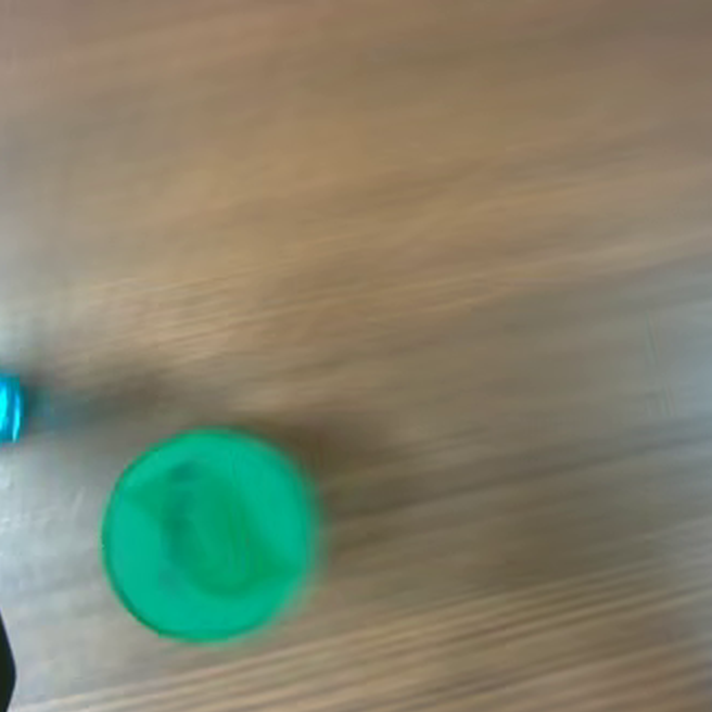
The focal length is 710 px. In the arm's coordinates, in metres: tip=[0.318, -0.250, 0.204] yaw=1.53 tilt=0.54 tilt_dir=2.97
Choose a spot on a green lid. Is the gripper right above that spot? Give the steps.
Green lid: pixel (209, 530)
Where the gripper would land: (326, 508)
Offset right in the image: about -0.036 m
Offset up in the image: about 0.001 m
Image right, in the arm's axes = (cos(yaw), sin(yaw)) = (cos(1.53), sin(1.53)) = (0.041, 0.999)
Image up, in the arm's axes = (-sin(yaw), cos(yaw)) = (-0.999, 0.041)
Move = offset right * image right + offset up * image up = -0.036 * (0.041, 0.999) + 0.001 * (-0.999, 0.041) = (-0.002, -0.036) m
New position = tip + move = (0.318, -0.250) + (-0.002, -0.036) = (0.316, -0.286) m
Length of the move = sqrt((-0.002)^2 + (-0.036)^2) = 0.036 m
Lined up (within 0.02 m)? 0.036 >= 0.02, so no
